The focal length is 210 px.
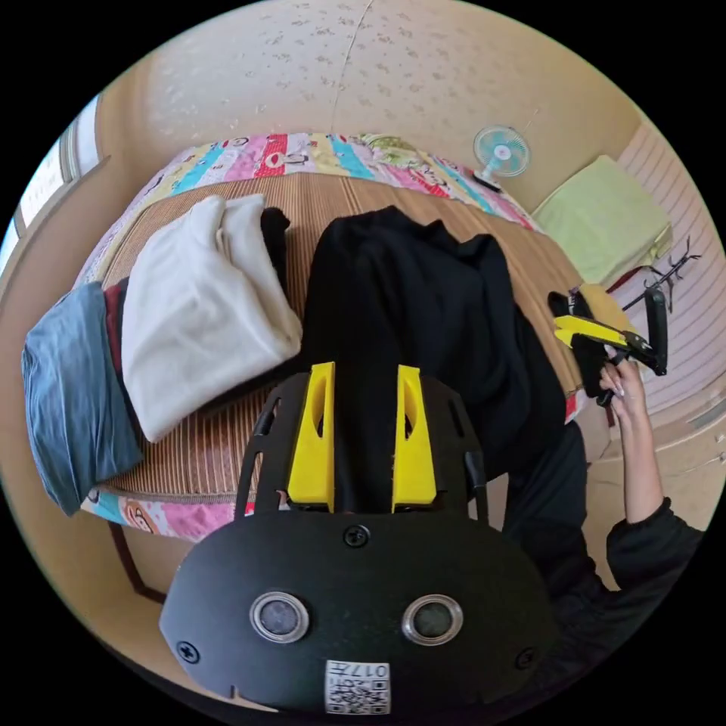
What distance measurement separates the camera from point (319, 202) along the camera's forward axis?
1.512ft

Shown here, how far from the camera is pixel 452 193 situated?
2.373 feet

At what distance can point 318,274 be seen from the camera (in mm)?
342

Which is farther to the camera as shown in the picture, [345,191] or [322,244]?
[345,191]

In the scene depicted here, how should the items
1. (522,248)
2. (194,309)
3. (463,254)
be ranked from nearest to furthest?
(194,309), (463,254), (522,248)

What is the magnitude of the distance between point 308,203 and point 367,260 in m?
0.297

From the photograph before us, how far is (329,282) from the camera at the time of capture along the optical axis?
1.106ft

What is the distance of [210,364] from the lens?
0.175 meters

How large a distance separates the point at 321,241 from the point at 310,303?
158 mm

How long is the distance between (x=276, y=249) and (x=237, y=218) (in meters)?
0.120

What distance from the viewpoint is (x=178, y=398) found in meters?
0.159

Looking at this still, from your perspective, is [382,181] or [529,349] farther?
[382,181]

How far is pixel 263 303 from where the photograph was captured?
0.636ft

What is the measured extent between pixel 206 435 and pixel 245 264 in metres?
0.224

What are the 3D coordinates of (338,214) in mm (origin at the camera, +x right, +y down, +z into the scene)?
(-72, -387, 451)

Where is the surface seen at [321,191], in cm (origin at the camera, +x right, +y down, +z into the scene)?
(-13.4, -51.7, 48.7)

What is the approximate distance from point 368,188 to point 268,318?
65.6 centimetres

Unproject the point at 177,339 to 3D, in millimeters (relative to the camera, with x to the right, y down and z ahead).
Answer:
(-186, -29, 159)

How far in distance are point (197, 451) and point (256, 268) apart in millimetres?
247

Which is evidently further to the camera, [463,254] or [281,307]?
[463,254]

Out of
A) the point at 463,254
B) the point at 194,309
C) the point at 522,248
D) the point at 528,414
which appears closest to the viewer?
the point at 194,309

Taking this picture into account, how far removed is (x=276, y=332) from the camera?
19.2 cm

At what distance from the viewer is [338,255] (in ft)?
1.170
